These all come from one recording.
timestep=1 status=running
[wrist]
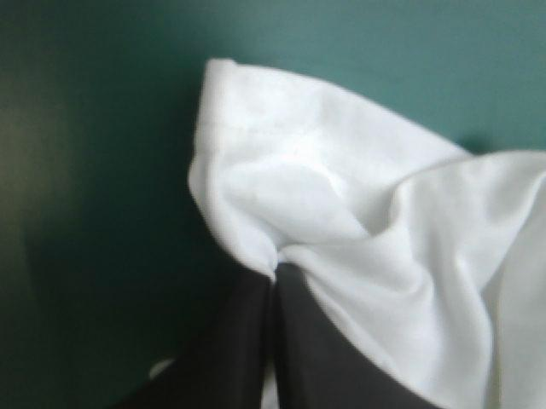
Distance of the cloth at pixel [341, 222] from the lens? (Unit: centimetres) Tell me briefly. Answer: Approximately 11.3 centimeters.
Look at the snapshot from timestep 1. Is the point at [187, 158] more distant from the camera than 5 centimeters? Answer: yep
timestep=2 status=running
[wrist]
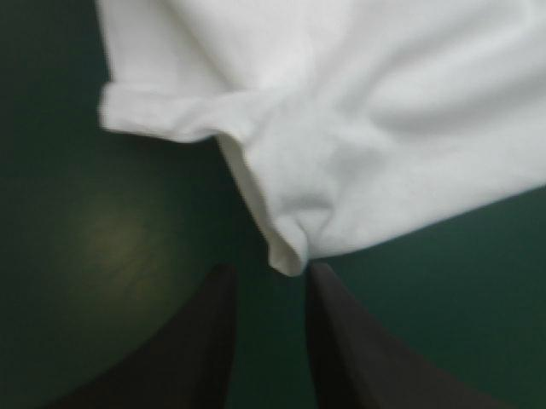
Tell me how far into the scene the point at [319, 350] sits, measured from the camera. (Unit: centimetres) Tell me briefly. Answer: 9.7 centimeters.
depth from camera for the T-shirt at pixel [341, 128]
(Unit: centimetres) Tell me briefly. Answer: Close to 15.7 centimeters.
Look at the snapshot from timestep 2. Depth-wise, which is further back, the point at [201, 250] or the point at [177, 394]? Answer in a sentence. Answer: The point at [201, 250] is further away.
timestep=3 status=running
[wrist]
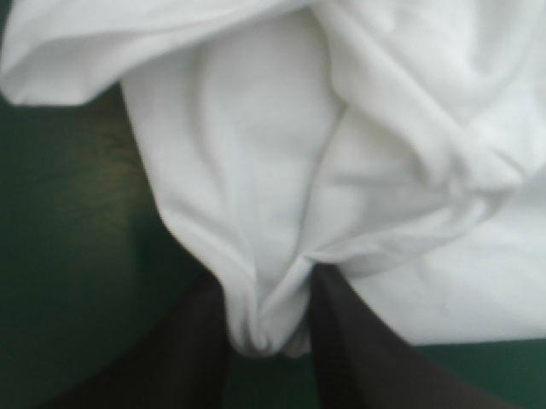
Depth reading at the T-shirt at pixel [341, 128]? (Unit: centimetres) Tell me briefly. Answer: Approximately 10.6 centimeters.
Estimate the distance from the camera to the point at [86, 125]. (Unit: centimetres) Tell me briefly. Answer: 10.8 centimeters, roughly.
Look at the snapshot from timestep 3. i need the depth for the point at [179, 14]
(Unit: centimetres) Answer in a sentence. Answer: The depth is 9.7 centimeters.
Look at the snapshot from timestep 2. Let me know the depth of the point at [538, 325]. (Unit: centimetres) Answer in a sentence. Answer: The point at [538, 325] sits about 18.9 centimeters away.
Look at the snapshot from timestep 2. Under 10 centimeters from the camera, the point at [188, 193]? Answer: nope
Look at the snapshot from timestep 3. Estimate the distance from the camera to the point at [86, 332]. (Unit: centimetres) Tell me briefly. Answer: Roughly 12.4 centimeters.
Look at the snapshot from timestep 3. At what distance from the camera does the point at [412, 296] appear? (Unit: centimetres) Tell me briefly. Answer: 11.6 centimeters.
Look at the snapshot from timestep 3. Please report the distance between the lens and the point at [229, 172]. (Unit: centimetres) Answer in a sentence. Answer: It's 10.9 centimeters away.
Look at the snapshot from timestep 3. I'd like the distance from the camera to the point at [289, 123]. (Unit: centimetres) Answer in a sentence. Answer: I'd say 10.8 centimeters.
